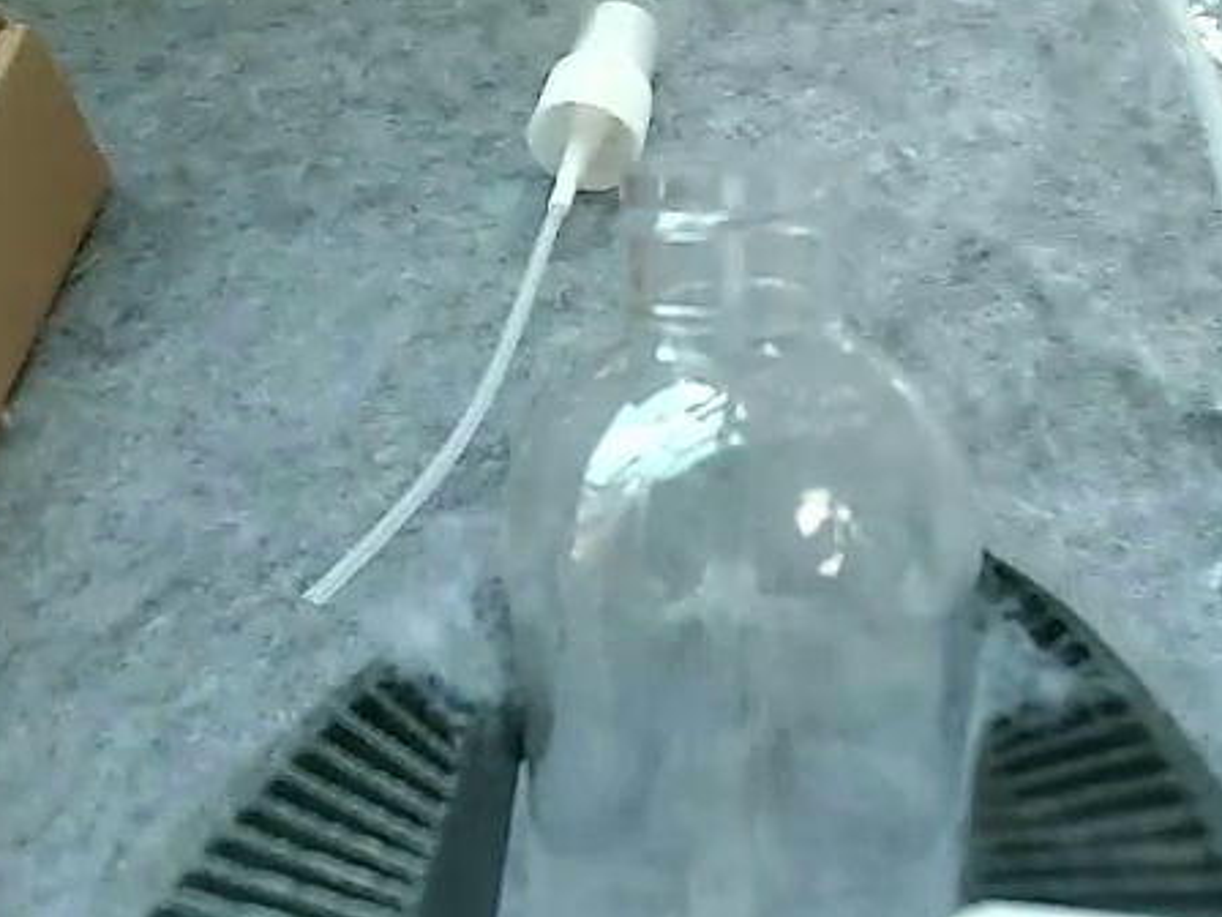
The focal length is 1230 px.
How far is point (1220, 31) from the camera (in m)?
0.25
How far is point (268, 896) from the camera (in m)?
0.08
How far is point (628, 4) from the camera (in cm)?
25.2
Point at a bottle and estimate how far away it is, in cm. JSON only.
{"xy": [743, 547], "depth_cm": 9.6}
